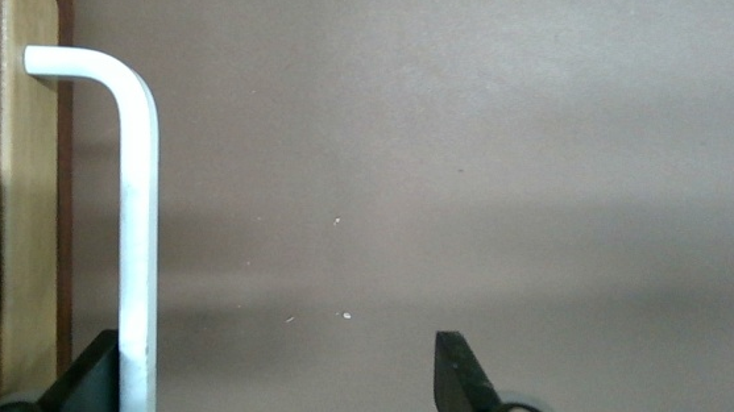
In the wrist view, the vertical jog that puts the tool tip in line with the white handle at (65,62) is 3.6 in up.
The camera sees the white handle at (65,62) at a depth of 5.3 in.
